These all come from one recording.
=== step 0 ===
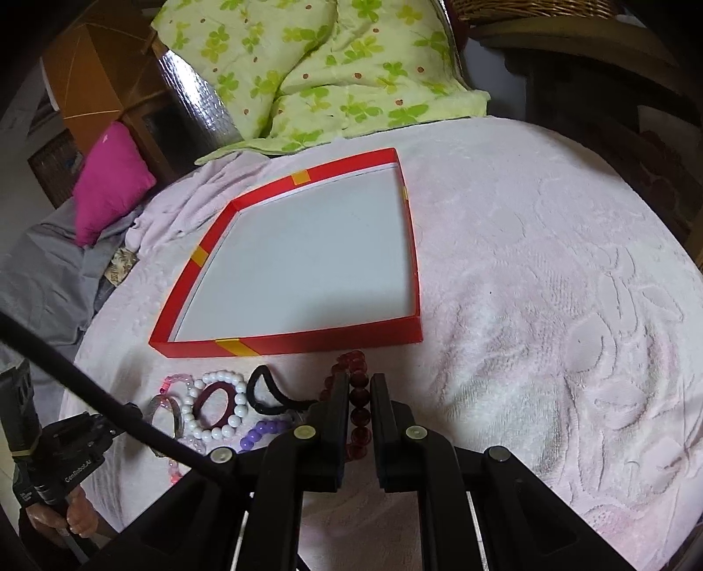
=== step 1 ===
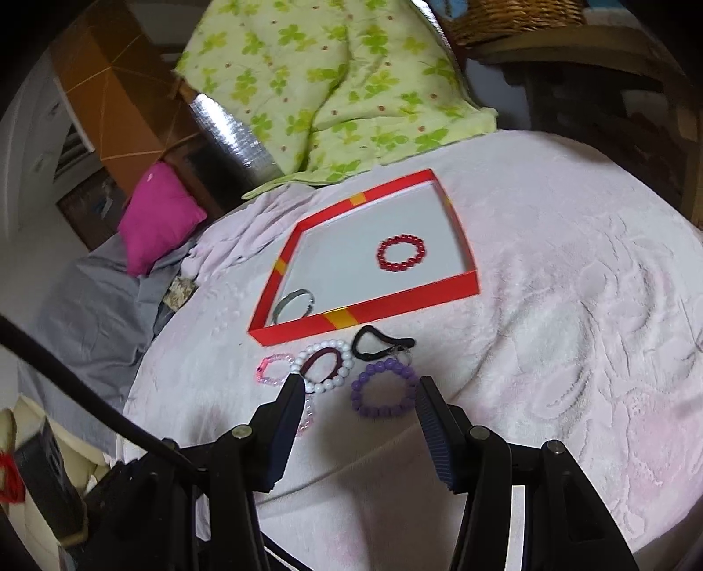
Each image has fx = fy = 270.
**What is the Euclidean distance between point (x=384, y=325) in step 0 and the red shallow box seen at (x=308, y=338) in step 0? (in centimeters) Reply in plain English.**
The distance is about 5.2 cm.

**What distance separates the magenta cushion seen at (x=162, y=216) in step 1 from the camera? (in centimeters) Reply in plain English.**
72.6 cm.

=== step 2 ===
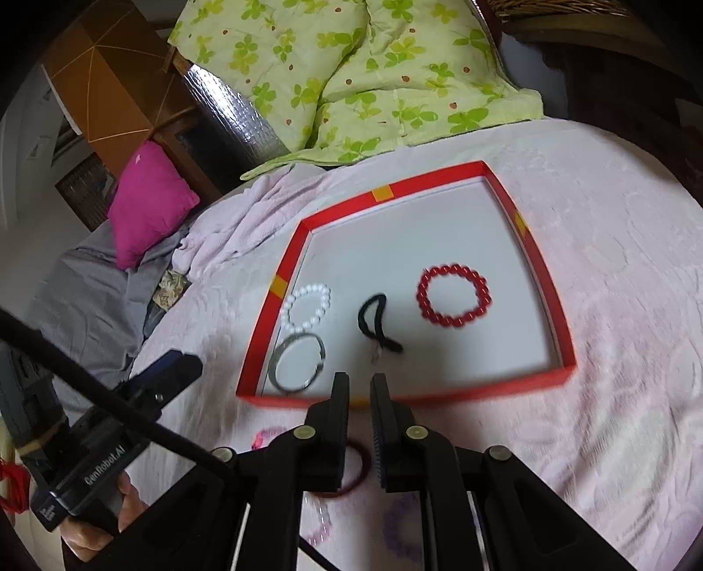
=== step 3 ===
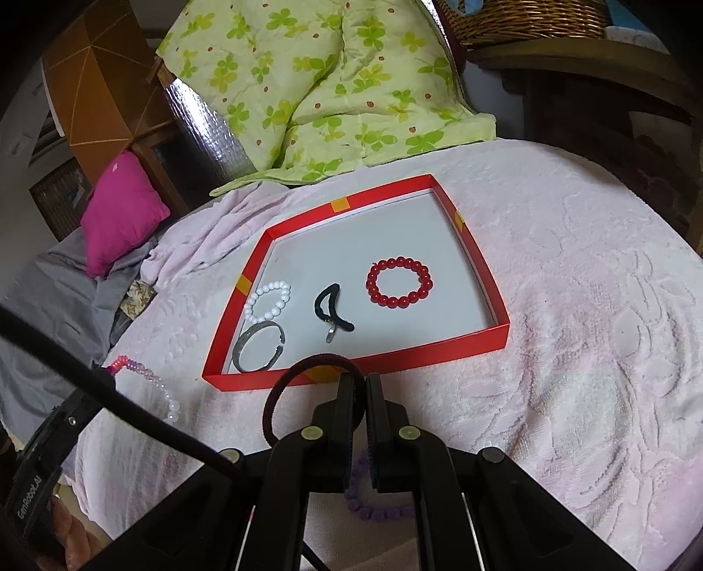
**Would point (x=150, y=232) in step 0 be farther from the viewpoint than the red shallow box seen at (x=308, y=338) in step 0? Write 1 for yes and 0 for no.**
1

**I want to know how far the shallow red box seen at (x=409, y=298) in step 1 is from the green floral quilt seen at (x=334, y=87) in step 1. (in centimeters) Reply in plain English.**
Best guess: 87.3 cm.

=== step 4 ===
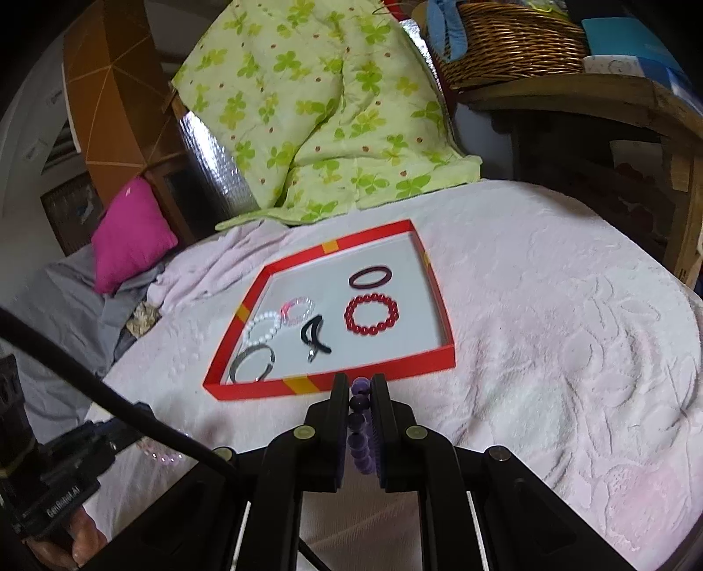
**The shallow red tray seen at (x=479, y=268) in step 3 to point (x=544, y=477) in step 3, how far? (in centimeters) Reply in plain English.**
It comes to 17.3 cm.

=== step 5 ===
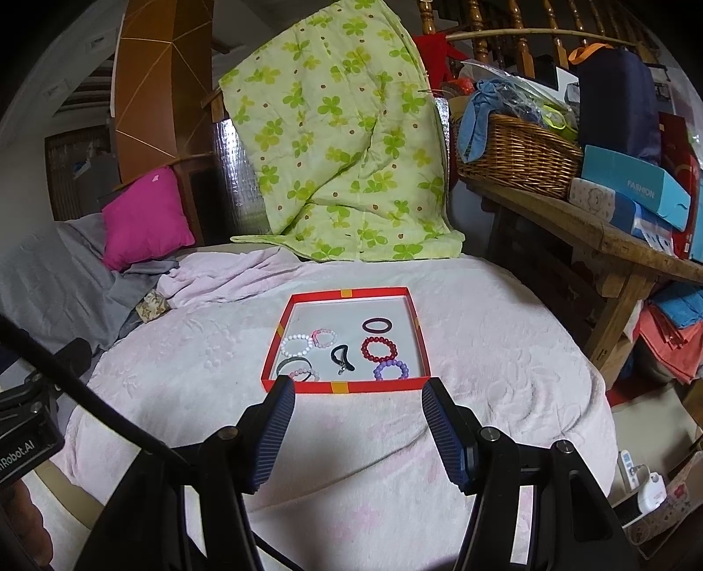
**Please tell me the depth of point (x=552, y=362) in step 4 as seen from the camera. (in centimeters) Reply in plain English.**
It's about 18.3 cm away.

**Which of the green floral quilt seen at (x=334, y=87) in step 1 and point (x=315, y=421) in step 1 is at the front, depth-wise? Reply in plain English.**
Point (x=315, y=421) in step 1, I think.

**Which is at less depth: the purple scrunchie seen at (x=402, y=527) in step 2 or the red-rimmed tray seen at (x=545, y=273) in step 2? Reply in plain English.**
Going with the purple scrunchie.

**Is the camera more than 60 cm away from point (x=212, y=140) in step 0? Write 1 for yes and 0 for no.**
1

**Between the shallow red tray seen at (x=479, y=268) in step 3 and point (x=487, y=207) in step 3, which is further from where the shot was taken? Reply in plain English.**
Point (x=487, y=207) in step 3 is further.

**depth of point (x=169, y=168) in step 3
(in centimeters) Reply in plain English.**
73.0 cm, roughly.

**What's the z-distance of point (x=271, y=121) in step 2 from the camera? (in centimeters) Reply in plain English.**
It's 68.2 cm away.

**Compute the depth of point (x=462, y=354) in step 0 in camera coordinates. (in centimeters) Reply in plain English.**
16.0 cm or so.

